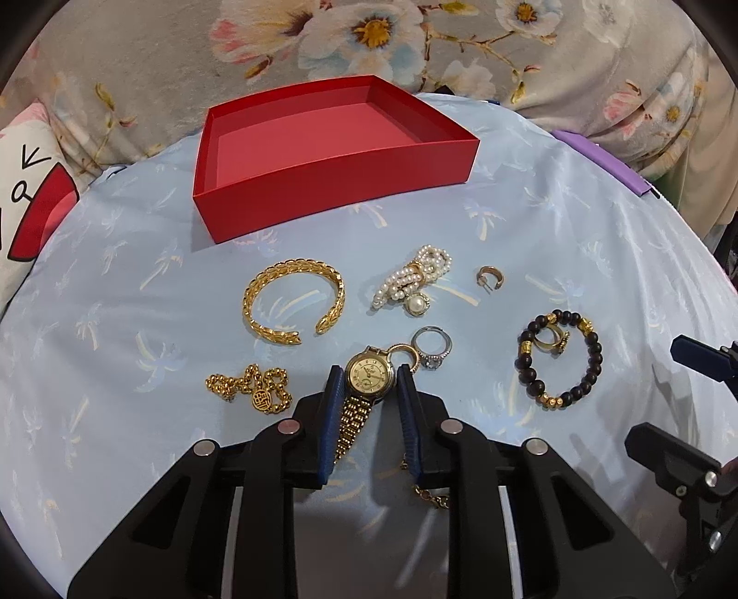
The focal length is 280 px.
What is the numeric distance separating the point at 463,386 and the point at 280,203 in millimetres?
169

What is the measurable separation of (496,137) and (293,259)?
34.5cm

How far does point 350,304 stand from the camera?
0.160 metres

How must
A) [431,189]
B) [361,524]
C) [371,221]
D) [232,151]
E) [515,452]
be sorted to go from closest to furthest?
[515,452] < [361,524] < [371,221] < [431,189] < [232,151]

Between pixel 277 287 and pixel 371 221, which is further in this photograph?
pixel 371 221

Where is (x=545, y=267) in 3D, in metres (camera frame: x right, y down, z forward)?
(0.132, -0.023, 0.182)

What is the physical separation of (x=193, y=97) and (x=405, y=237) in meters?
0.460

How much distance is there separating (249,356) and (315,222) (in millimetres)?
116

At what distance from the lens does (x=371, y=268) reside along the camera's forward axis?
0.178 meters

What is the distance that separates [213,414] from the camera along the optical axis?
114mm

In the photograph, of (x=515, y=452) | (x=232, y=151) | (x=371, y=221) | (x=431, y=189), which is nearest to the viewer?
(x=515, y=452)

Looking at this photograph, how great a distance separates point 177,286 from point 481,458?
0.203 meters

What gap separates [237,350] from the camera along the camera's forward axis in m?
0.139

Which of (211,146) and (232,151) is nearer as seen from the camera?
(211,146)

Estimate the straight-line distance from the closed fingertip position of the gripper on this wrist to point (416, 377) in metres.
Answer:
0.023

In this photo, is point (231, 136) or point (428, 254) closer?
point (428, 254)

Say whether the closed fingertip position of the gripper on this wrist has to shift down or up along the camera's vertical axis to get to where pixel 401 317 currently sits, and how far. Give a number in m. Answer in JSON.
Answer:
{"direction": "up", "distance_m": 0.025}

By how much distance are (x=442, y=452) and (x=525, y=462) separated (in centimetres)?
2.4

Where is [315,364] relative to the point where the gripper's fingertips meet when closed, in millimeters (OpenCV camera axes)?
(-26, -2, 5)

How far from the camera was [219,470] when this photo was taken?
5.9cm

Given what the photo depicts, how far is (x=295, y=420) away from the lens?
80 mm

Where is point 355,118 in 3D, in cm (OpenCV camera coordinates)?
(-1.9, -24.5, 32.7)

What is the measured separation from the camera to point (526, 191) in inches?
10.08

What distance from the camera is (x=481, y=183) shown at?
0.259 meters

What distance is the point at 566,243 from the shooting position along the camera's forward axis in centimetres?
20.2

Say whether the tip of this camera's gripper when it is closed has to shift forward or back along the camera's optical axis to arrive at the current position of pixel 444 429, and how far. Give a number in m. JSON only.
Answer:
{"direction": "back", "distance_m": 0.056}

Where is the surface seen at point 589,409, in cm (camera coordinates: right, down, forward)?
(12.2, 6.1, 11.3)
